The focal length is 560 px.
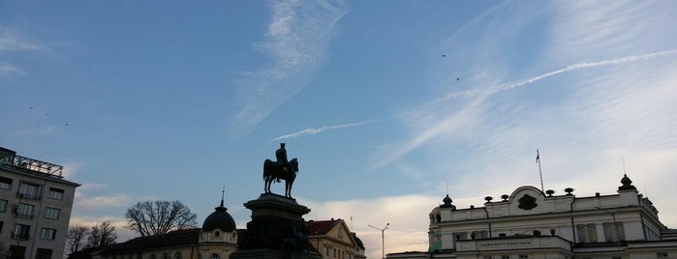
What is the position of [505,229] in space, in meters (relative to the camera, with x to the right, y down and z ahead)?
(17.19, 10.34, 57.81)

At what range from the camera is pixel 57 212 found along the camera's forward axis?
65.4 m

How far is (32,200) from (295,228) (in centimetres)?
4865

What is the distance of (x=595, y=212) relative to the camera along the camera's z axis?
175ft

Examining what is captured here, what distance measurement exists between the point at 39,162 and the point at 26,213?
7.19 meters

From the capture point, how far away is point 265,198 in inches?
1049

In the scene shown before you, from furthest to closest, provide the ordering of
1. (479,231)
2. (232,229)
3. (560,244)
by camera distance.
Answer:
1. (232,229)
2. (479,231)
3. (560,244)

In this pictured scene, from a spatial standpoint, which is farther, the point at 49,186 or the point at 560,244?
the point at 49,186

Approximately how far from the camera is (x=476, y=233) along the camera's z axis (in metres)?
59.6

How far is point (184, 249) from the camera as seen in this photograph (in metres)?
70.1

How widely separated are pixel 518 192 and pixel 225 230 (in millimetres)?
35782

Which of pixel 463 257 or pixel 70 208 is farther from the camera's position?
pixel 70 208

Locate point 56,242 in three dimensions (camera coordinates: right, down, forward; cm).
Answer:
(-3218, 1288, 6397)

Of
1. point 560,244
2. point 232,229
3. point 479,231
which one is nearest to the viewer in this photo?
point 560,244

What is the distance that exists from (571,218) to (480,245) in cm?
1019

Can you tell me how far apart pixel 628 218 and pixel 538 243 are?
10166 millimetres

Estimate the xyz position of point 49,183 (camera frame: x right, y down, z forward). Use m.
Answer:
(-33.58, 6.25, 65.19)

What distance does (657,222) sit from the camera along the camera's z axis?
58.6m

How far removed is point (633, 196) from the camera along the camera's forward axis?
5241 cm

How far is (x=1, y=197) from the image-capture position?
59562mm

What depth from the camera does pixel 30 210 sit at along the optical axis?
6228 cm

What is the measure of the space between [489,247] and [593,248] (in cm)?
914

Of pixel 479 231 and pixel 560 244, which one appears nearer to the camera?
pixel 560 244
